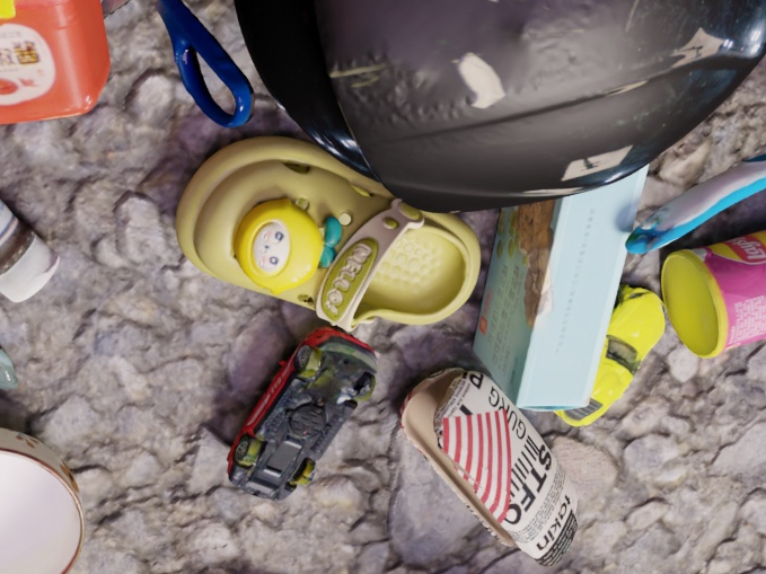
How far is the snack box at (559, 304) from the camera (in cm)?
62.2
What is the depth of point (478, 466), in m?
0.658
